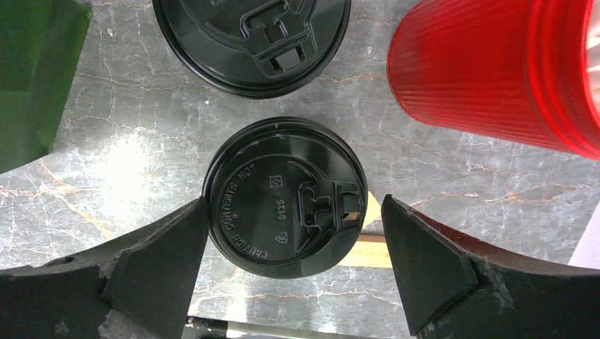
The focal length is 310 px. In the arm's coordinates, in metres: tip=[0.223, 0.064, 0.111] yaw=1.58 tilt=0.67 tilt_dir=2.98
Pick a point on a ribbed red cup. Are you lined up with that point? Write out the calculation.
Ribbed red cup: pixel (488, 70)
Where the gripper would land if lowered straight down: (294, 203)
Gap right in the image ~ 0.090 m
Gap up in the image ~ 0.064 m
Image right, in the arm's axes = (cos(yaw), sin(yaw)) = (cos(1.58), sin(1.58)) = (-0.009, 1.000)
Image up, in the arm's axes = (-sin(yaw), cos(yaw)) = (-1.000, -0.009)
Move = gap right * image right + gap up * image up = 0.090 * (-0.009, 1.000) + 0.064 * (-1.000, -0.009) = (-0.065, 0.089) m
New position = tip + move = (0.223, 0.064) + (-0.065, 0.089) = (0.158, 0.153) m
Distance to move = sqrt((-0.065)**2 + 0.089**2) = 0.110 m
Lined up (within 0.02 m)? 0.110 >= 0.02, so no
